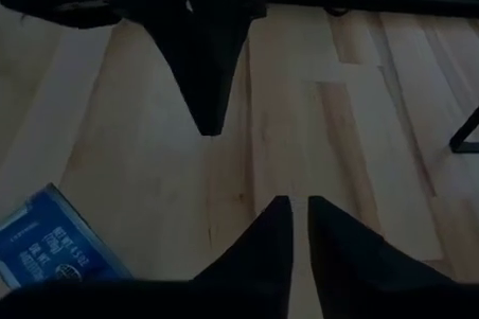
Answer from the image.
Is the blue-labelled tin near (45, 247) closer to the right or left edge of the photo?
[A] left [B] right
A
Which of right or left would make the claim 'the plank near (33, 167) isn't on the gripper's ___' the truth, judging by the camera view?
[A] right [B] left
A
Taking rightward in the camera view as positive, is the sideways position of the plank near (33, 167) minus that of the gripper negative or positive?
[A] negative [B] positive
A
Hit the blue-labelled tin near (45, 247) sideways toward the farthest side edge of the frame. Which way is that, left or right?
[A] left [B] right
B
